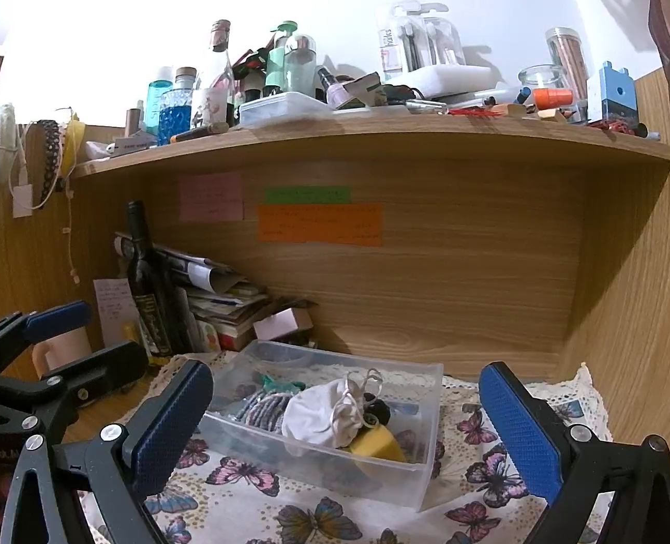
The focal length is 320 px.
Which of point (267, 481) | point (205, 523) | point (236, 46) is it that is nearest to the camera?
point (205, 523)

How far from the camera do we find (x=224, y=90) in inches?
12.15

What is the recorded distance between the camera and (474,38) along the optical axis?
0.366 meters

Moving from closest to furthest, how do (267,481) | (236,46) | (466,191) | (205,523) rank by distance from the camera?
(205,523), (267,481), (466,191), (236,46)

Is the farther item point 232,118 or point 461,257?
point 461,257

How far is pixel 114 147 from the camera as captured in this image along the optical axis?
1.096 feet

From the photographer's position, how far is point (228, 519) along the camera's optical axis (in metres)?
0.223

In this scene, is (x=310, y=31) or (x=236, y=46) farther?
(x=236, y=46)

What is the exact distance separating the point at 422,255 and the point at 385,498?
0.336 metres

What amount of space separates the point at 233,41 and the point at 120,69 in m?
0.379

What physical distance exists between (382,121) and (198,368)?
0.219 m

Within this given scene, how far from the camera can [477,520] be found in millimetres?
210

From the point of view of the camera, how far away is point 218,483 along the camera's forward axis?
0.267 metres

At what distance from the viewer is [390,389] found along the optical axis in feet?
1.405

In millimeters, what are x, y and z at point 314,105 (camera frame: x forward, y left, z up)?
(239, 17, 138)

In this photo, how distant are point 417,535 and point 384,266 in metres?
0.372

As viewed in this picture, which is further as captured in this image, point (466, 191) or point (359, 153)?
point (466, 191)

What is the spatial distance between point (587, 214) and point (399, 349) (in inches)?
14.72

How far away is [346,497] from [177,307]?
347 mm

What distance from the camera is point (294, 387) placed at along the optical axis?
0.358m

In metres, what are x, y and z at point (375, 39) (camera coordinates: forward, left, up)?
(0.409, -0.061, 0.372)

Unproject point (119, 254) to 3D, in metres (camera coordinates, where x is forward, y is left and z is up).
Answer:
(0.471, 0.380, 0.033)

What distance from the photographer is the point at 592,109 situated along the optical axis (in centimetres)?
23.4
